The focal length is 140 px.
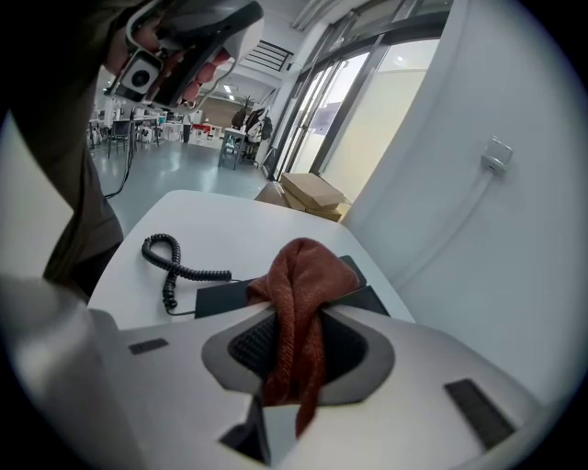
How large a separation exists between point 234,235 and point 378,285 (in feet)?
1.203

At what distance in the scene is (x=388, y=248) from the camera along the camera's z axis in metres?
0.440

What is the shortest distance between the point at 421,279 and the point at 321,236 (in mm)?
349

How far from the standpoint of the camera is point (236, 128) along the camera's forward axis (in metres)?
2.533

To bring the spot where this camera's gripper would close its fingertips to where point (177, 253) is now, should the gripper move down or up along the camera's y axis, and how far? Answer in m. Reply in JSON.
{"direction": "up", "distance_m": 0.022}

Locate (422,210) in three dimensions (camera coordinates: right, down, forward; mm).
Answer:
(399, -70, 347)

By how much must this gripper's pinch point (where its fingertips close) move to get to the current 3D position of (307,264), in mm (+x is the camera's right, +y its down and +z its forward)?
(16, -27, 1)

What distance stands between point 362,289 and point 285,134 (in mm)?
2763

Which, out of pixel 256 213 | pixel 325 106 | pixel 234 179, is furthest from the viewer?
pixel 234 179

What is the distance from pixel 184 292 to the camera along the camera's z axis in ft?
0.451

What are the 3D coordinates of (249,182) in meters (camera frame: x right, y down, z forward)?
(-0.833, -0.894, 2.296)

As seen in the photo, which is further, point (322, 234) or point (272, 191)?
point (272, 191)

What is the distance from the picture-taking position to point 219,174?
2115mm

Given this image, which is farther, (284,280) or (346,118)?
(346,118)

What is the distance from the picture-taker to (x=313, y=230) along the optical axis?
16.02 inches

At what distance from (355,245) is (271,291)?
410 mm

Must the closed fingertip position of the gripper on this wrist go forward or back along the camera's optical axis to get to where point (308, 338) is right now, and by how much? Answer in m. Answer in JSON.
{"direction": "back", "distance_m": 0.022}

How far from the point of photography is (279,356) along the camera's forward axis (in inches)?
3.12

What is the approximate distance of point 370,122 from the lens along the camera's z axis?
2.748ft

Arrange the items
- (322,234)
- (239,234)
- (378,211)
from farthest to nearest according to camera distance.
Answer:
(378,211)
(322,234)
(239,234)

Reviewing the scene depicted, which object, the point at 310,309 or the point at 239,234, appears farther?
the point at 239,234

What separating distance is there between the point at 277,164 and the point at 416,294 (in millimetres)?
2664

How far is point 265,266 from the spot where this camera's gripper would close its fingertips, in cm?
13.4

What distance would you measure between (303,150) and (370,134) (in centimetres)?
101.8

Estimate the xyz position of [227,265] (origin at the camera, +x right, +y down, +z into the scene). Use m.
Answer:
(-0.109, 0.052, 0.201)

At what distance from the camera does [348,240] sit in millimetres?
455

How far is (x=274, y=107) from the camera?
8.050ft
